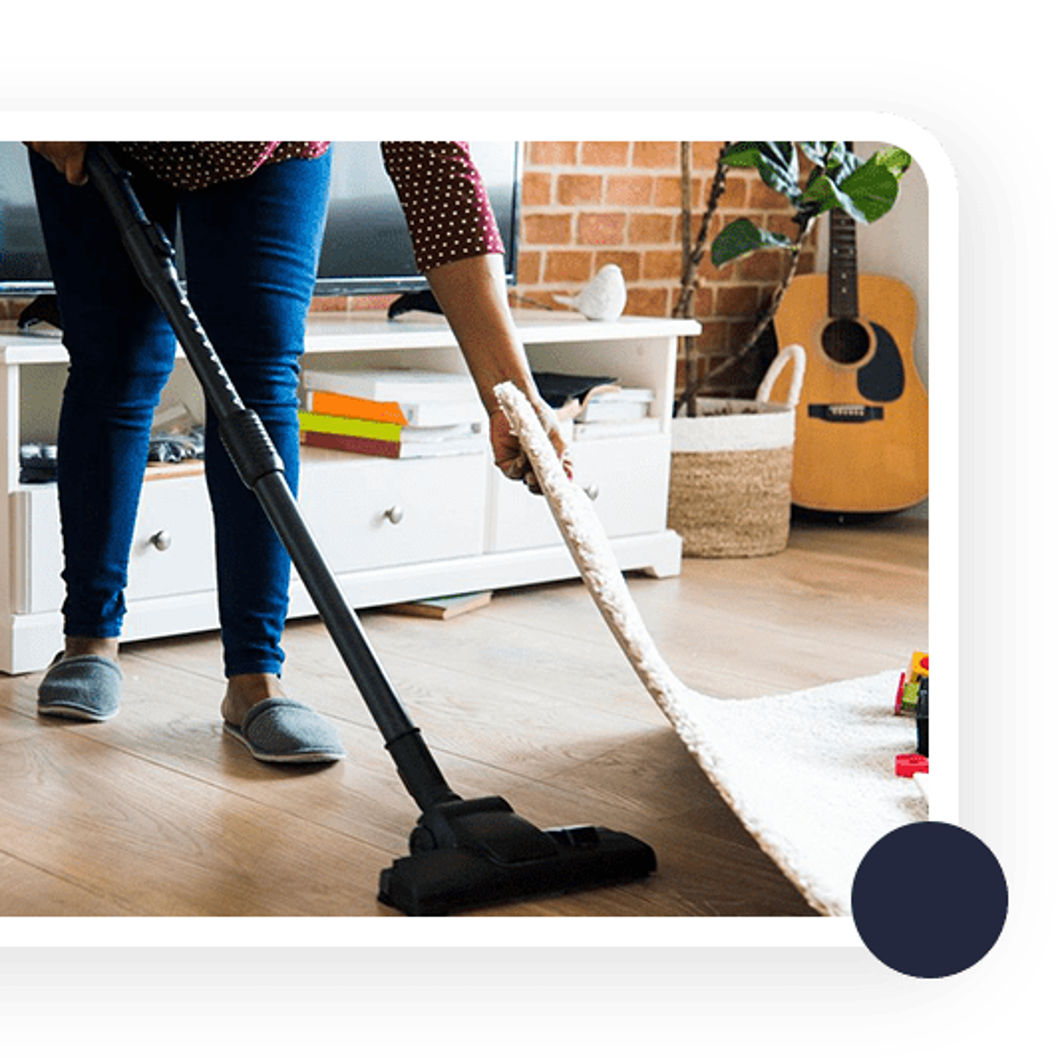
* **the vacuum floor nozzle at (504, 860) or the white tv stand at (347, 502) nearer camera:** vacuum floor nozzle
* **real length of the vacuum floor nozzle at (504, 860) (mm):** 309
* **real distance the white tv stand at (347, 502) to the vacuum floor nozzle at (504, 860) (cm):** 163.3
